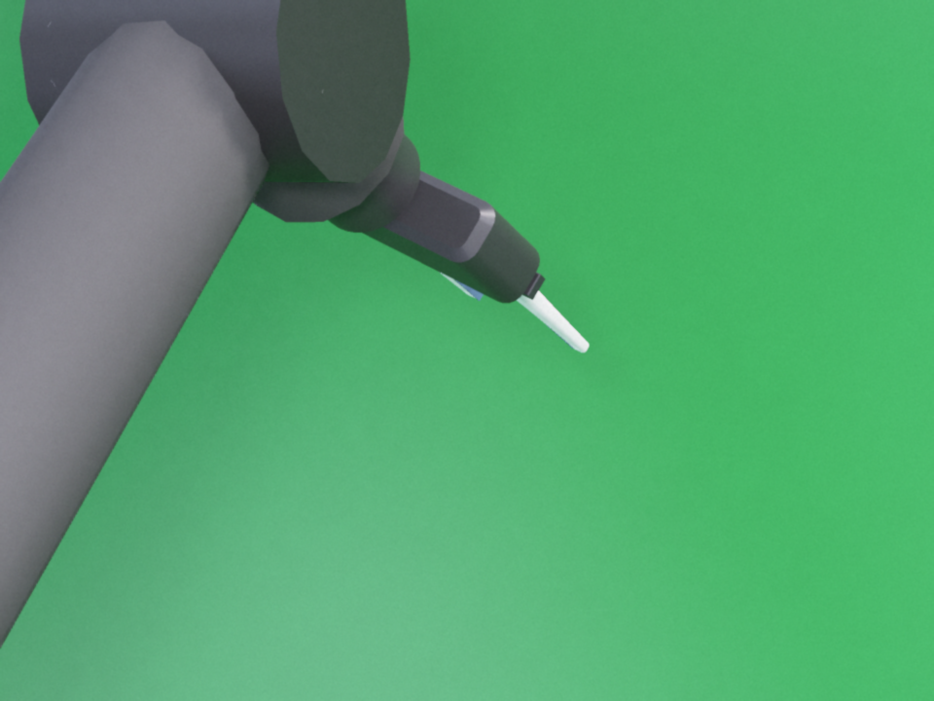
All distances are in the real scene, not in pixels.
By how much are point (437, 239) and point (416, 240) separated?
1.1 centimetres

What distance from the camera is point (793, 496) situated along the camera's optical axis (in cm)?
105.8

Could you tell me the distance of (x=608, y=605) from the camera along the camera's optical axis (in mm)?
1054

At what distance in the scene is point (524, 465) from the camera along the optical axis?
1131 millimetres

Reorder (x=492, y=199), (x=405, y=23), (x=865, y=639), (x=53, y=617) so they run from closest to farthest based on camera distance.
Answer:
(x=405, y=23) → (x=865, y=639) → (x=53, y=617) → (x=492, y=199)

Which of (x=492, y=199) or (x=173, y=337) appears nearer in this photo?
(x=173, y=337)

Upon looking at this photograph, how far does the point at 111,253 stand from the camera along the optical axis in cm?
53.2

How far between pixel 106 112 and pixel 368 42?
0.100m

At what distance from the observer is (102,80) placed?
57.1 cm

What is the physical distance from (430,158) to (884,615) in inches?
19.09

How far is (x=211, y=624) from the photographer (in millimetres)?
1134

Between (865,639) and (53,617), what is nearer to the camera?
(865,639)

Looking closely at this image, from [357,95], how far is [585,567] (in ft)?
1.684

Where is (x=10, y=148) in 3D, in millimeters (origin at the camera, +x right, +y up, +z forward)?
(-353, 156, 1475)

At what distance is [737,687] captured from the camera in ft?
3.275

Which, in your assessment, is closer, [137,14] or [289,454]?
[137,14]

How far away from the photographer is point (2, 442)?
0.490m

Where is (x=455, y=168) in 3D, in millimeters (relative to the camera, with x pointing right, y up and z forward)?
(-8, 124, 1302)

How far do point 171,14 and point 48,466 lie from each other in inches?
6.25

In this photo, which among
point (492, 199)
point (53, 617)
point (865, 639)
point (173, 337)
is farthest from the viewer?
point (492, 199)

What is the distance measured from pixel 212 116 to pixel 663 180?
0.695 m

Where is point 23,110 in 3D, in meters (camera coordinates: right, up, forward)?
(-0.348, 0.188, 1.499)

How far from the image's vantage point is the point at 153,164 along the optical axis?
55.2 cm
